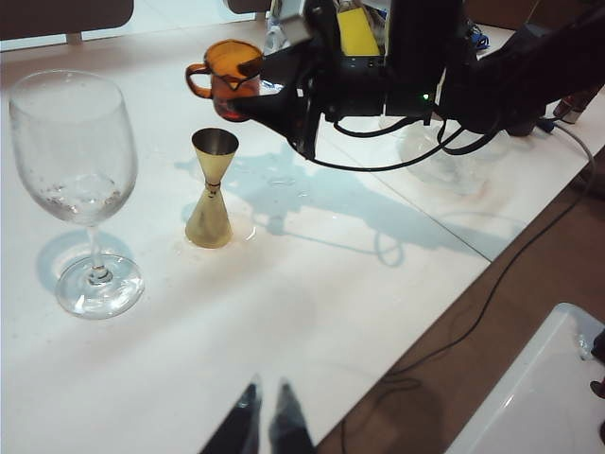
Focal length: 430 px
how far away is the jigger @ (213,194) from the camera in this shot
0.438 m
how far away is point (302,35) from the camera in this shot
0.373 m
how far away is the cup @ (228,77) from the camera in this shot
0.424 m
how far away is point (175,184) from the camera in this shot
0.525 m
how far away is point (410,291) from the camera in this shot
0.492 m
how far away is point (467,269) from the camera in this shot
0.541 m
